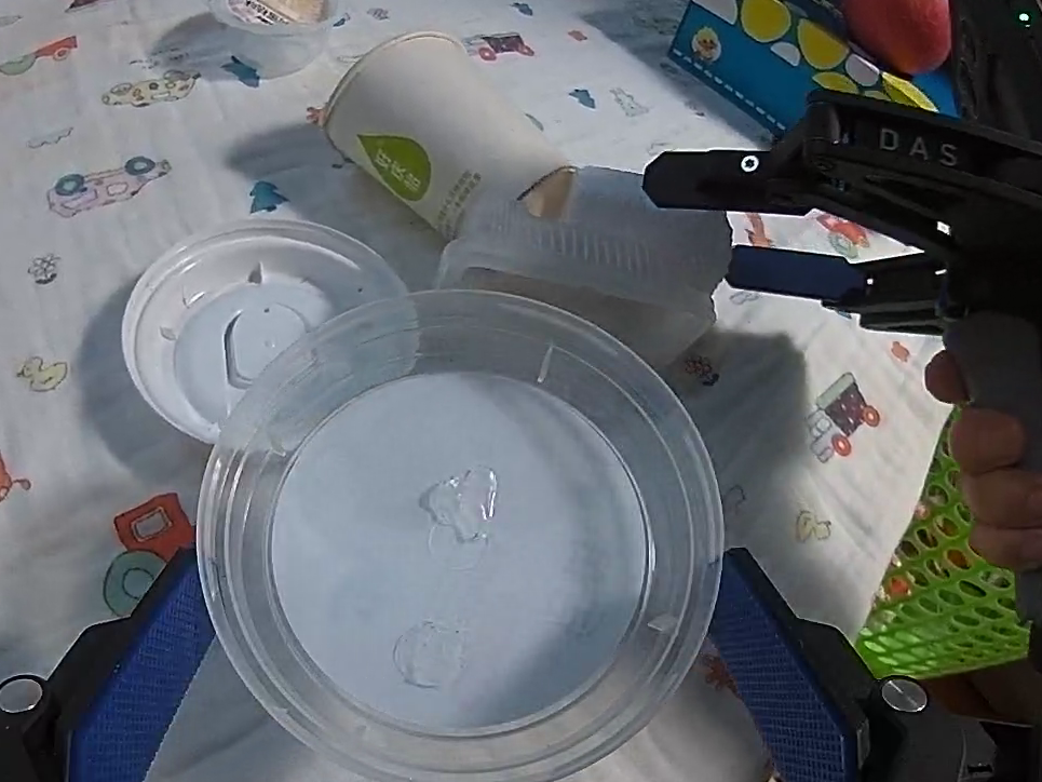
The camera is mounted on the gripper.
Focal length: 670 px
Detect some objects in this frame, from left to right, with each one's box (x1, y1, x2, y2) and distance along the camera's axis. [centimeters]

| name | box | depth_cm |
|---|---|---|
| white plastic lid | [122, 219, 406, 444] | 21.6 |
| white paper cup | [323, 31, 568, 240] | 22.9 |
| translucent plastic container | [435, 167, 732, 366] | 20.6 |
| green plastic basket | [856, 429, 1029, 677] | 31.8 |

